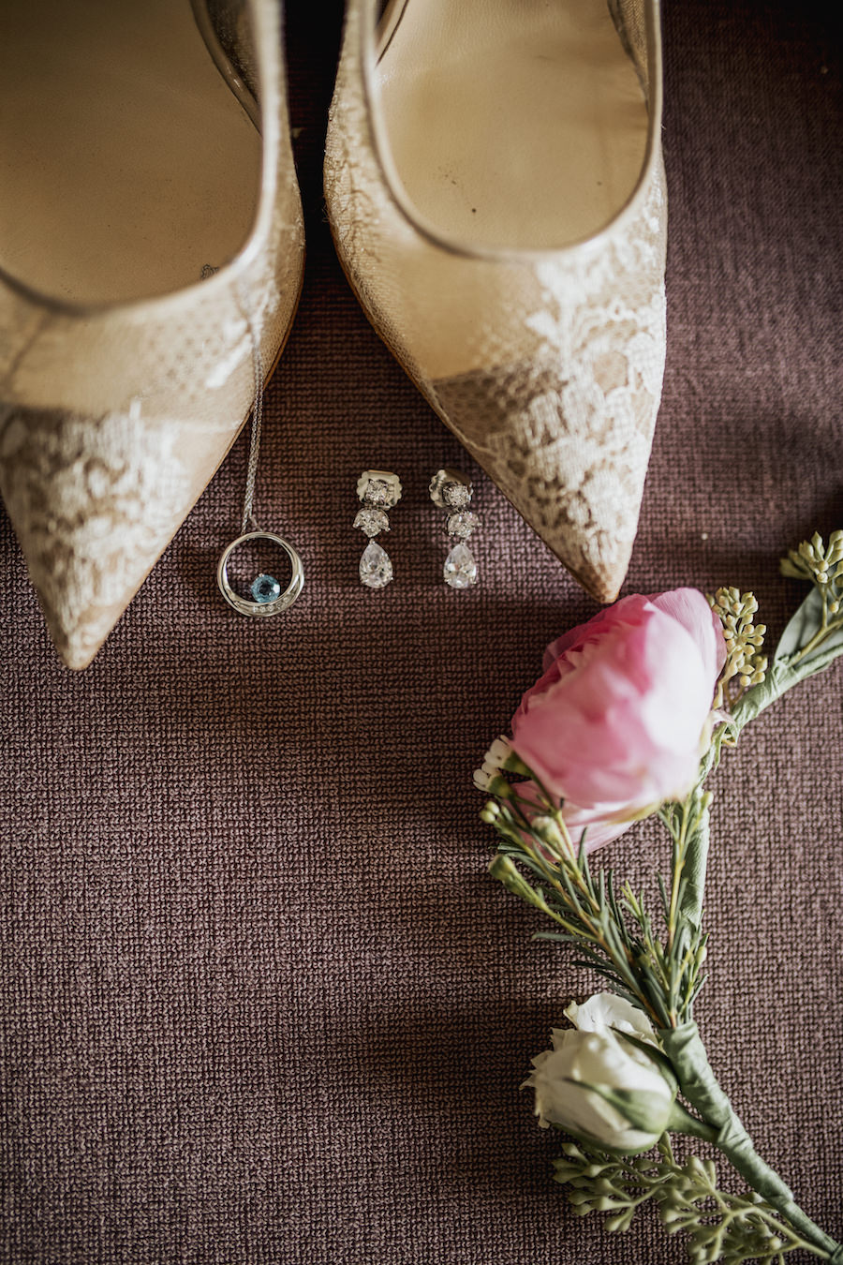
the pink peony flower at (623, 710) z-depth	20.4 cm
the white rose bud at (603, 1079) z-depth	21.7 cm
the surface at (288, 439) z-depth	26.6 cm
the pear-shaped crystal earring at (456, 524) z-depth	26.1 cm
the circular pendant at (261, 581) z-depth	25.9 cm
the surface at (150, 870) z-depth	26.0 cm
